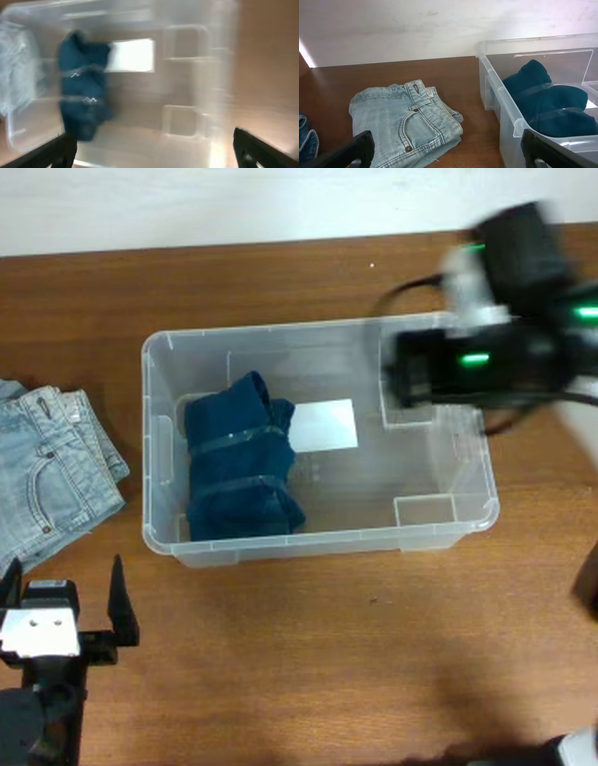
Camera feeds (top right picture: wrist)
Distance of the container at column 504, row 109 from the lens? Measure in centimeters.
About 17.4 cm
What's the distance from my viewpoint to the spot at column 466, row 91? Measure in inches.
About 16.6 in
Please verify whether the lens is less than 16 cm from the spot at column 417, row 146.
No
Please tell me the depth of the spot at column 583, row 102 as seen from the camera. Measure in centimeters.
About 25.4 cm
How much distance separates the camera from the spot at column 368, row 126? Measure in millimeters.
About 279 mm
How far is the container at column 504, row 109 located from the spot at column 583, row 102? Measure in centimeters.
About 18.2 cm
